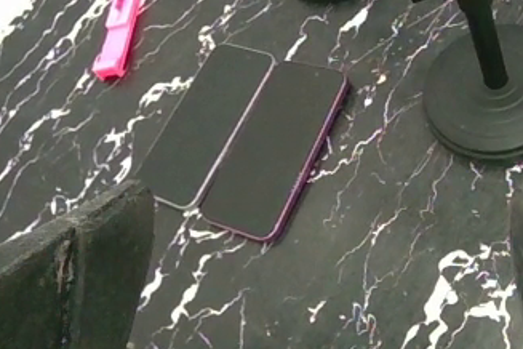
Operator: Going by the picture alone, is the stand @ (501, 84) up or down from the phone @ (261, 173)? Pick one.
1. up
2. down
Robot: 1
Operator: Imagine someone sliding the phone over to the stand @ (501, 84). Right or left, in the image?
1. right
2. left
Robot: 1
